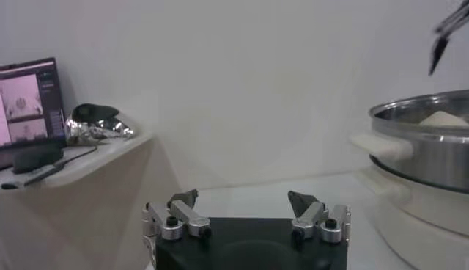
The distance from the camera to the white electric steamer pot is 11.4 in.
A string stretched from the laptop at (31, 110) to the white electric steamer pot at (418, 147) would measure 37.0 in.
